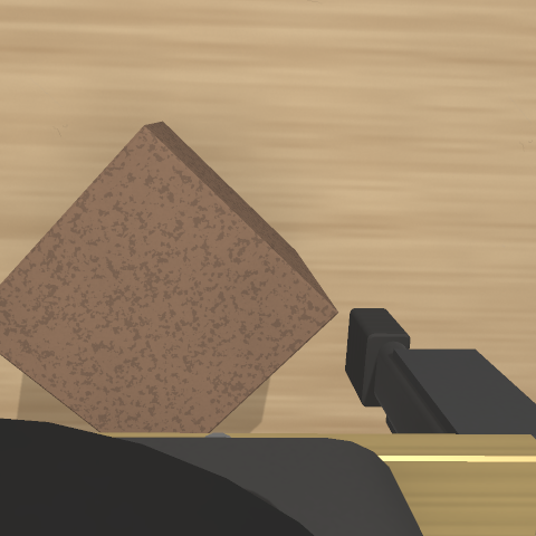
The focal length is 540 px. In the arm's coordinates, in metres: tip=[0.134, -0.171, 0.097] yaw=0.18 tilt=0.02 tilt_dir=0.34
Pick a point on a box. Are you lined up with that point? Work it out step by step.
Box: pixel (154, 297)
Spot straight below the gripper: (152, 304)
Offset right in the picture ~ 0.001 m
Offset up in the picture ~ 0.002 m
Picture right, in the arm's axes = (cos(yaw), sin(yaw)) = (cos(0.18), sin(0.18)) = (0.984, 0.179)
Picture up, in the arm's axes = (-sin(yaw), cos(yaw)) = (-0.179, 0.984)
Move = offset right * picture right + offset up * picture up = 0.001 * (0.984, 0.179) + 0.002 * (-0.179, 0.984) = (0.001, 0.002) m
New position = tip + move = (0.134, -0.171) + (0.001, 0.002) = (0.135, -0.169) m
Distance to move = sqrt(0.001**2 + 0.002**2) = 0.002 m
Lined up (within 0.02 m)? 0.002 < 0.02, so yes
